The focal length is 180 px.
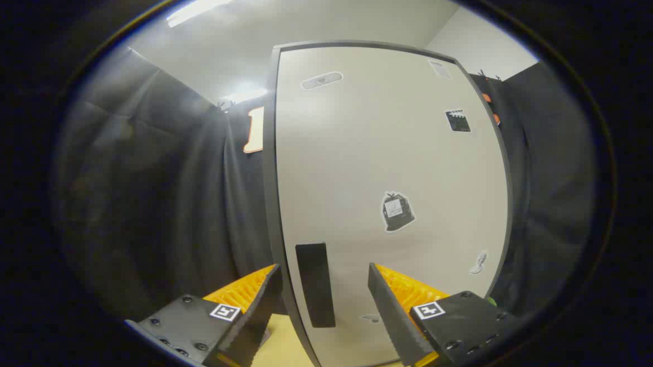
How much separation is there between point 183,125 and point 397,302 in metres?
0.946

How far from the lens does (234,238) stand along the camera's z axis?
2.519ft

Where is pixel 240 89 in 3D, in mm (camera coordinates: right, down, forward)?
(-584, -739, 983)

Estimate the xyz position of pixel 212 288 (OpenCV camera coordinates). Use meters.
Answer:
(-0.531, 0.538, 0.575)

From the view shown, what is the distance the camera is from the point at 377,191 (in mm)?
183

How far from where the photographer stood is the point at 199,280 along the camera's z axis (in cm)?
53.6

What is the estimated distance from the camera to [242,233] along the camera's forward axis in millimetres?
769

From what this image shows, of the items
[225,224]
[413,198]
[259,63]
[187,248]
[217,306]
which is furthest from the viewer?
[259,63]

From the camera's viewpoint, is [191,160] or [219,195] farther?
[219,195]

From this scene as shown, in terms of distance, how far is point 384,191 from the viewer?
182 millimetres

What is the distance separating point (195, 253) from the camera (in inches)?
22.63

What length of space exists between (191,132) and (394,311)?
96.1cm

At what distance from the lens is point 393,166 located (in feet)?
0.607

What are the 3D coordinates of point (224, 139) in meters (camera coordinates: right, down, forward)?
(-0.560, -0.282, 0.865)

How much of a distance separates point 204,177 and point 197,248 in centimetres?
37.7

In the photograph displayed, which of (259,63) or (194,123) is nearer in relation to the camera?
(194,123)

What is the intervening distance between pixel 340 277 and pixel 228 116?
1121mm

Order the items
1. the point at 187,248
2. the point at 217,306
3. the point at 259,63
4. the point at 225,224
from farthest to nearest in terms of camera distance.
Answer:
the point at 259,63 → the point at 225,224 → the point at 187,248 → the point at 217,306

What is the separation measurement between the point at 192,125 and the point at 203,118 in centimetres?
9.9

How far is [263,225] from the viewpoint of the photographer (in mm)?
767

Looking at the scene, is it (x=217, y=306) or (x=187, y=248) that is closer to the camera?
(x=217, y=306)

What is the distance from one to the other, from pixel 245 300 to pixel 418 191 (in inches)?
7.58

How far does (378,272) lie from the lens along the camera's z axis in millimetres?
124
